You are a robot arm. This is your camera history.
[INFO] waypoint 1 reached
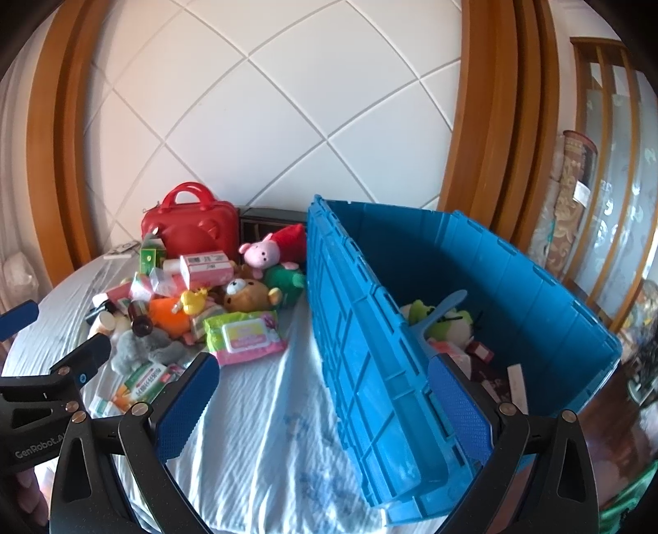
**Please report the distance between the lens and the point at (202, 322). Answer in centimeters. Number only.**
48.4

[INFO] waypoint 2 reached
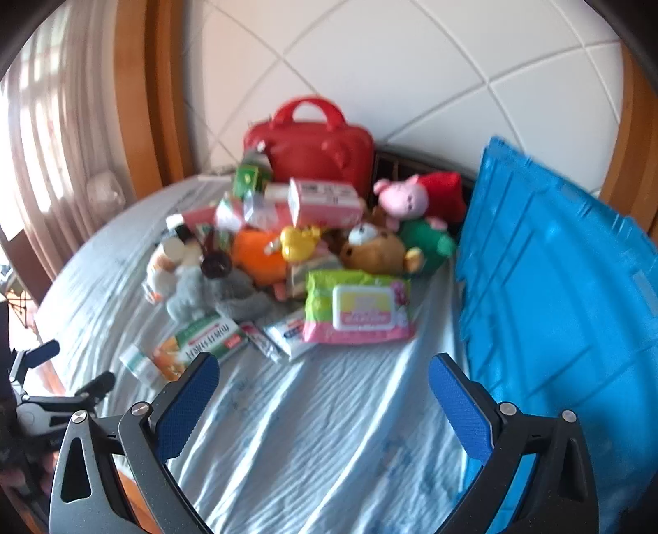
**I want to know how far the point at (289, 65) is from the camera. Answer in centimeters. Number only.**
45.3

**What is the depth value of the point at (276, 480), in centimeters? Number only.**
20.0

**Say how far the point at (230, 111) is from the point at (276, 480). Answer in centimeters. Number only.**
74.4

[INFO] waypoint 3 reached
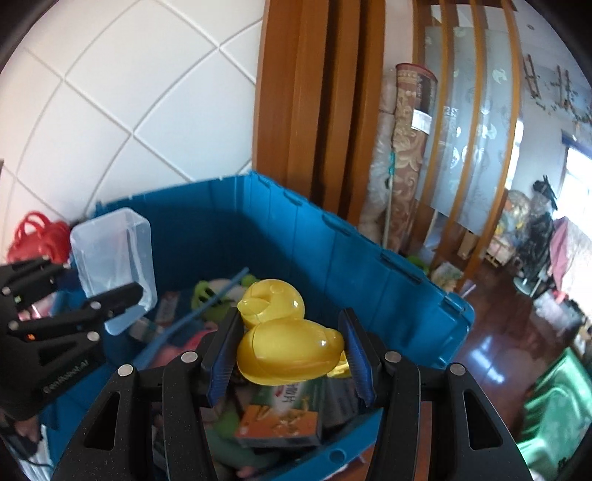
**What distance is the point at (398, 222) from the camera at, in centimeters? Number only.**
102.5

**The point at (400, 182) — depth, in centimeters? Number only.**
92.3

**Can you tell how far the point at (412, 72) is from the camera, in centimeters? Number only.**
66.3

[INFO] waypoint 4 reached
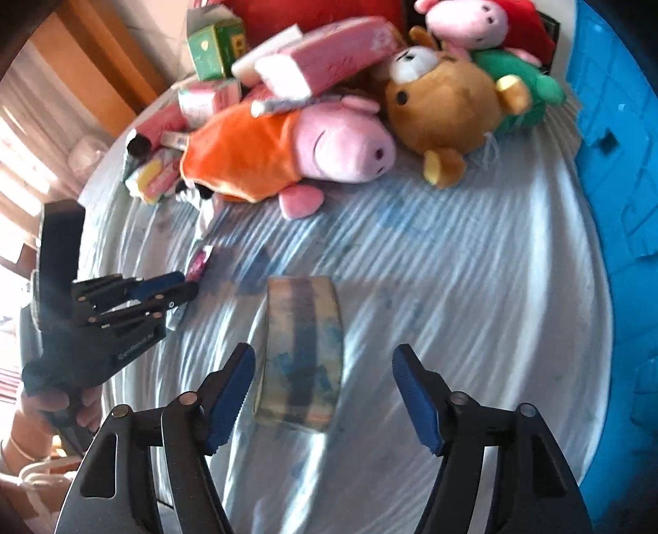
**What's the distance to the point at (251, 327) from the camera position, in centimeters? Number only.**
19.1

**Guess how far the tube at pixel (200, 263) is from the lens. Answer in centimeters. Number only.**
22.3

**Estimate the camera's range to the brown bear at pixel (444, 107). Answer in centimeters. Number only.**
17.0

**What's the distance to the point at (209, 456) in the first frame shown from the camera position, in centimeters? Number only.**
29.3

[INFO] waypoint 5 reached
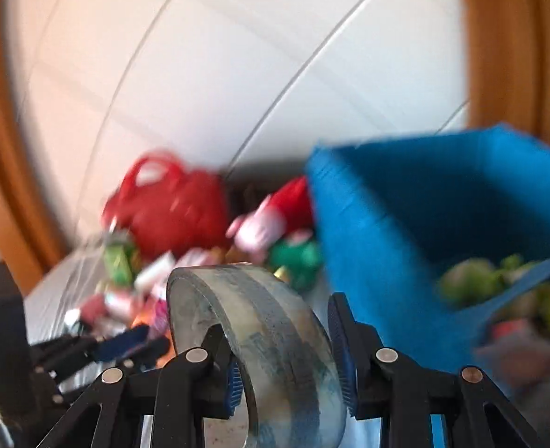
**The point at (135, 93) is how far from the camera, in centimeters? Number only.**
58.7

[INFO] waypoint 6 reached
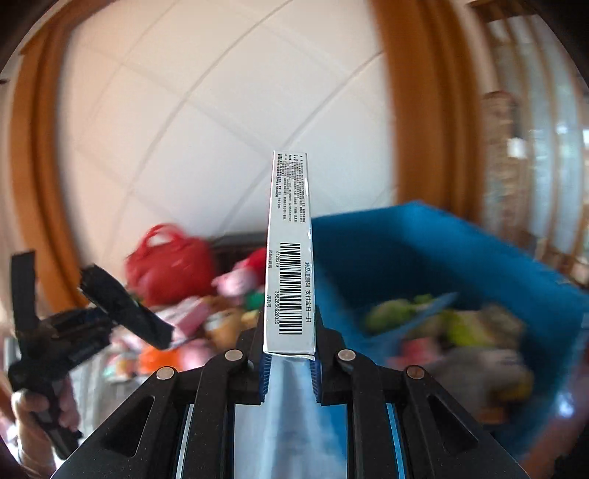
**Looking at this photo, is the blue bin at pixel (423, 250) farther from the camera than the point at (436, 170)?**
Nope.

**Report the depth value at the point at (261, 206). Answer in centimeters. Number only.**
82.3

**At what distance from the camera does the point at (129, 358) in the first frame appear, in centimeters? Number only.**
38.1

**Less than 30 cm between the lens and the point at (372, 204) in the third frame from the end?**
Yep.

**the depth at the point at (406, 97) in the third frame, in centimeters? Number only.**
73.3

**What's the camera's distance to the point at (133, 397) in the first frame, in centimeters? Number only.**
32.4

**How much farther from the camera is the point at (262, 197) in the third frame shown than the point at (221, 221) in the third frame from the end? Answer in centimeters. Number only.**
23.8

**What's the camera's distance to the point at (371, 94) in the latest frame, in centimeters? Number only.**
70.5

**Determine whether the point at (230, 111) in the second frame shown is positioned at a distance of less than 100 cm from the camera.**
Yep.

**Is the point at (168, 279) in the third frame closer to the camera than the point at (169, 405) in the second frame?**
Nope.

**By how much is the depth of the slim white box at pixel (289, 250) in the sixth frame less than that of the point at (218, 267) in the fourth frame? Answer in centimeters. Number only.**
13.0

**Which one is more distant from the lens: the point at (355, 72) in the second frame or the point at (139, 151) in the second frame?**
point at (139, 151) in the second frame

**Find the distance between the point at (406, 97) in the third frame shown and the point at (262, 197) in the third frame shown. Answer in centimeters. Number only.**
81.8

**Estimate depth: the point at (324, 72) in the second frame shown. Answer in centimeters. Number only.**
47.0

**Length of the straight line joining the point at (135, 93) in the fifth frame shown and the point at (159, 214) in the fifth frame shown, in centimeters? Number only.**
30.4

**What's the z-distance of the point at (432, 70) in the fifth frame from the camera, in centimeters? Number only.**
56.9

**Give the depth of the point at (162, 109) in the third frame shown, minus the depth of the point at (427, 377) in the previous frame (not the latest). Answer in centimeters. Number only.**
48.9

